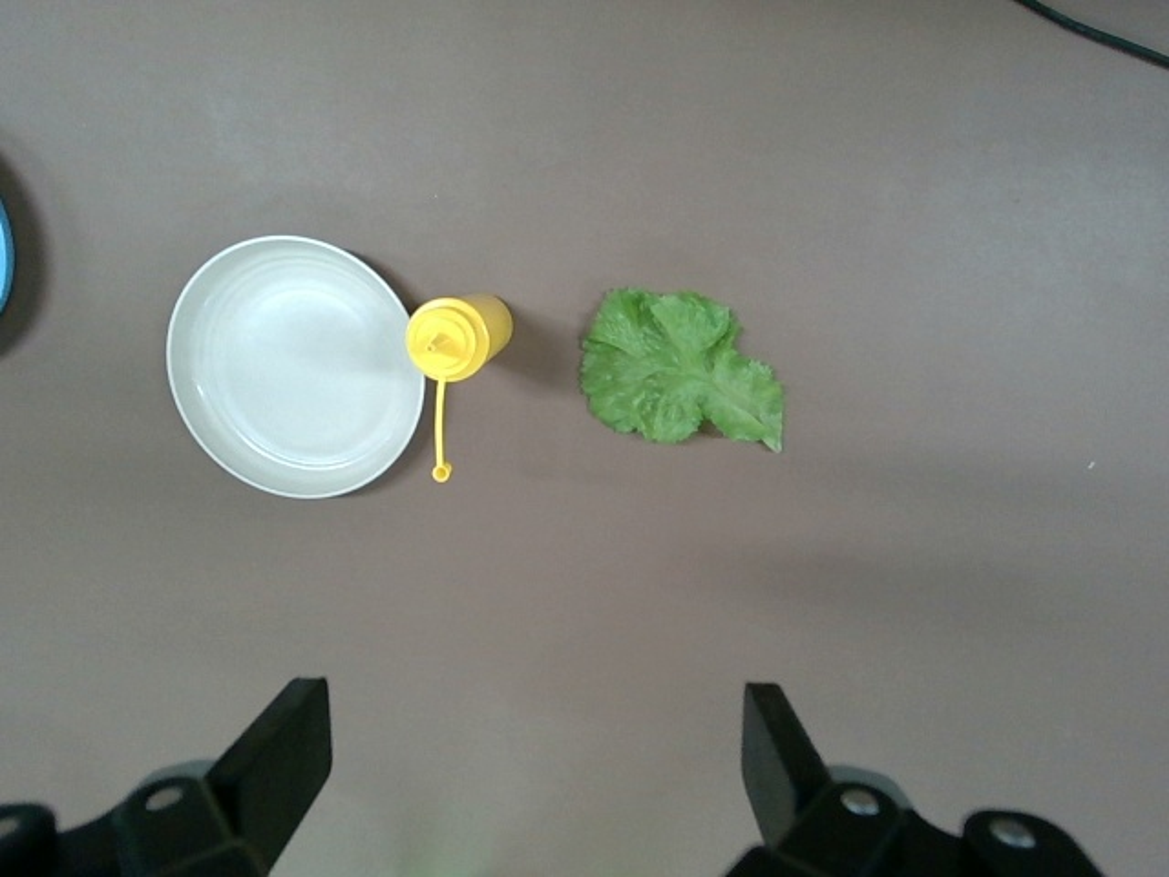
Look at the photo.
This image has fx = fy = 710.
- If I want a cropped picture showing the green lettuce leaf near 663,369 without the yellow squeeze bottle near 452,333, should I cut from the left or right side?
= left
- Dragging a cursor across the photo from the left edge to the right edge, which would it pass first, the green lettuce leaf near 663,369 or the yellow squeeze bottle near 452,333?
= the yellow squeeze bottle
